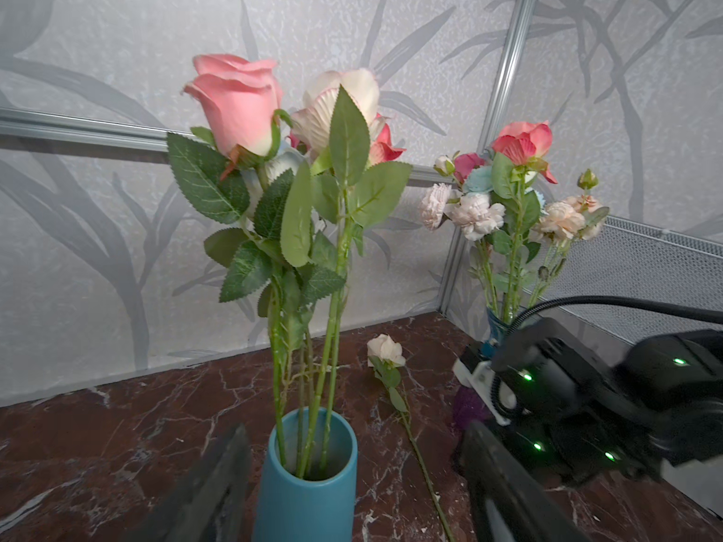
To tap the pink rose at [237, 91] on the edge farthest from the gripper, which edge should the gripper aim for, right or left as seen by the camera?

left

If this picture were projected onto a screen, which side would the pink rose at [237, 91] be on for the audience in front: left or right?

left

